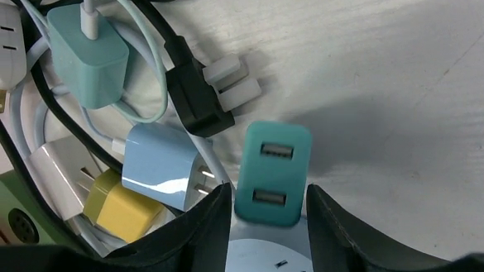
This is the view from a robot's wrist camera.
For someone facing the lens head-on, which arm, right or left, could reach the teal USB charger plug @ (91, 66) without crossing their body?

right

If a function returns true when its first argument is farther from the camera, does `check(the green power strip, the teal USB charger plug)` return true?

yes

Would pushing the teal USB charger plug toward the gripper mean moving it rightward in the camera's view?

yes

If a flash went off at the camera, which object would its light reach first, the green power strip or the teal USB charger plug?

the teal USB charger plug

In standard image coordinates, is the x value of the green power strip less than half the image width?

yes

